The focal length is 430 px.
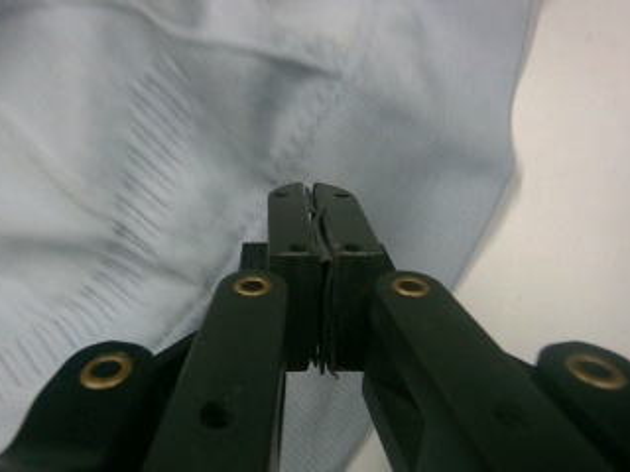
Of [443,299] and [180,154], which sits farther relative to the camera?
[180,154]

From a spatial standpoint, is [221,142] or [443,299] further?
[221,142]

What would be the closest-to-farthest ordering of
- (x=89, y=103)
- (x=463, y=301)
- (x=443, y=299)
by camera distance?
(x=443, y=299) < (x=463, y=301) < (x=89, y=103)

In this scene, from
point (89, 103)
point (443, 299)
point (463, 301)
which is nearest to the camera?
point (443, 299)

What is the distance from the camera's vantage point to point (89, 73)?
14.9 centimetres

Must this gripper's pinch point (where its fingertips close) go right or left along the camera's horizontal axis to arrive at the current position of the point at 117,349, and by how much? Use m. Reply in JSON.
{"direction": "left", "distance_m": 0.030}

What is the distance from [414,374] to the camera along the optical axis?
2.47 inches

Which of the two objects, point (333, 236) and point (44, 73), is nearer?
point (333, 236)

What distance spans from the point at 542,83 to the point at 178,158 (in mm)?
126

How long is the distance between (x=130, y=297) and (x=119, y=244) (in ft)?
0.06

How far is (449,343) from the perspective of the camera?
0.210ft

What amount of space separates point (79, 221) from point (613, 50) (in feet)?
0.62

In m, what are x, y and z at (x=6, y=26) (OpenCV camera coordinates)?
(-0.117, -0.080, 0.152)

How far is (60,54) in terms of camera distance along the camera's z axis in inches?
5.93

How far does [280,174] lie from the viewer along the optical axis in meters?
0.13

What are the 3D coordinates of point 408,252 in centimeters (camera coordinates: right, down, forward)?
(2.5, 0.5, 11.9)

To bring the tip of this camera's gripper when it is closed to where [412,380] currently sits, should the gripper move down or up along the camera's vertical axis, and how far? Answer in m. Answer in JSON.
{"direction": "down", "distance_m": 0.019}

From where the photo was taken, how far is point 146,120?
14.5cm

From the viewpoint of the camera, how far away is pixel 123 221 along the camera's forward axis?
0.442ft

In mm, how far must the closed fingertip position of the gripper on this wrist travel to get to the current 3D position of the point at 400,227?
27

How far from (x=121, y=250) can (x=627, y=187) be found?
153 mm

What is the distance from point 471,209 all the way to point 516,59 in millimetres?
66

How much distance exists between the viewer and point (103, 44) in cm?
15.2

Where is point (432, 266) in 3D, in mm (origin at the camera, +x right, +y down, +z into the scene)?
(30, 8, 115)

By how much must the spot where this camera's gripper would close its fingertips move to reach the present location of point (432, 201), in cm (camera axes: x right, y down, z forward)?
(3.3, -1.2, 1.1)

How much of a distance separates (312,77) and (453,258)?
0.07 m

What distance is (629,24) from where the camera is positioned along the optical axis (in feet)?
0.51
